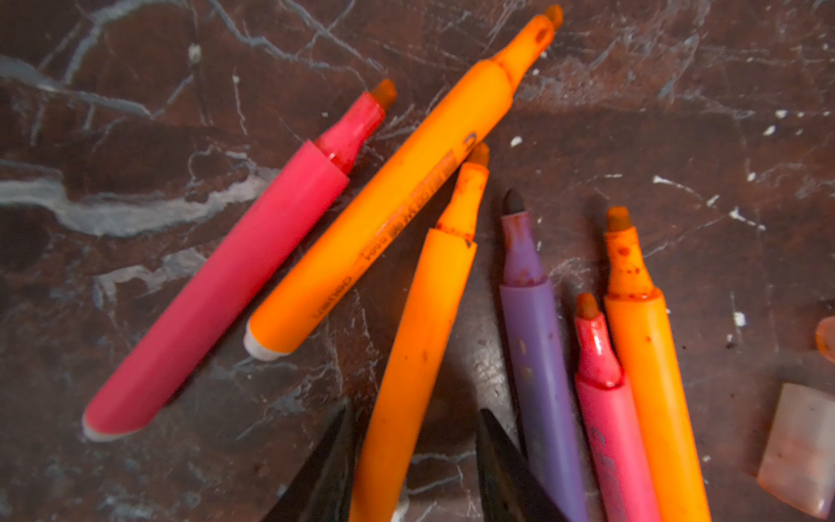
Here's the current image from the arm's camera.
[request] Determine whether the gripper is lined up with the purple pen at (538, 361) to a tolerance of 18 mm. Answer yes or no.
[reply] No
